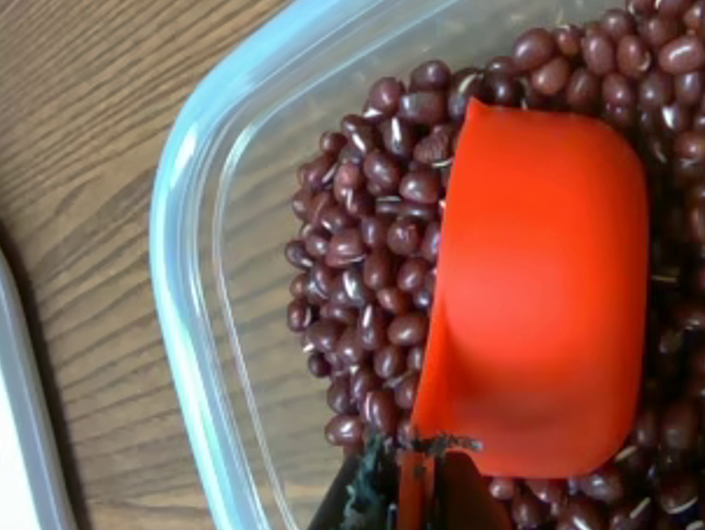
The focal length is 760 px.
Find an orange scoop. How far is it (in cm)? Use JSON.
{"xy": [533, 367], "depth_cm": 11.2}
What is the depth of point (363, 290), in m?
0.145
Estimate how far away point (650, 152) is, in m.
0.127
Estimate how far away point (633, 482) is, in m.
0.126
